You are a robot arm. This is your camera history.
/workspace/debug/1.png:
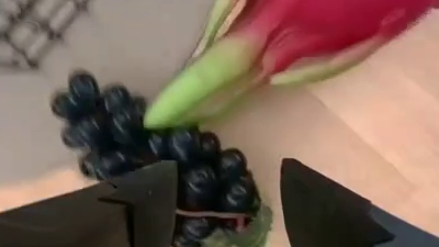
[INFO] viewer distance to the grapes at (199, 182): 0.17 m
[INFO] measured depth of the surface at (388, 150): 0.22 m
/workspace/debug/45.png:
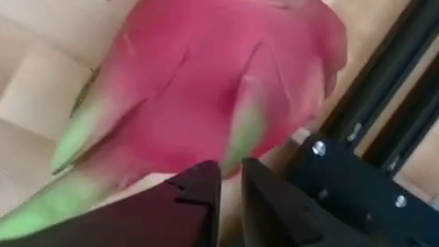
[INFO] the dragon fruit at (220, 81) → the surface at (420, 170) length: 0.28 m
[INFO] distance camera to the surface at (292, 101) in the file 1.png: 0.22 m
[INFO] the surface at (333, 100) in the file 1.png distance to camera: 0.22 m
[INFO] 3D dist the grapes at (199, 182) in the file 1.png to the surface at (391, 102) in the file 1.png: 0.13 m
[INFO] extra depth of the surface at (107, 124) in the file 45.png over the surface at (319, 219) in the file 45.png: 0.06 m
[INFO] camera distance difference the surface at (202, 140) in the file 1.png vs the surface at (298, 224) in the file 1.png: 0.09 m
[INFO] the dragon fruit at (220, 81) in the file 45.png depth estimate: 0.12 m
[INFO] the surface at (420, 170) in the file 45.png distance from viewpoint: 0.33 m
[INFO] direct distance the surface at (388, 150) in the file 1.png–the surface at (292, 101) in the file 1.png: 0.06 m
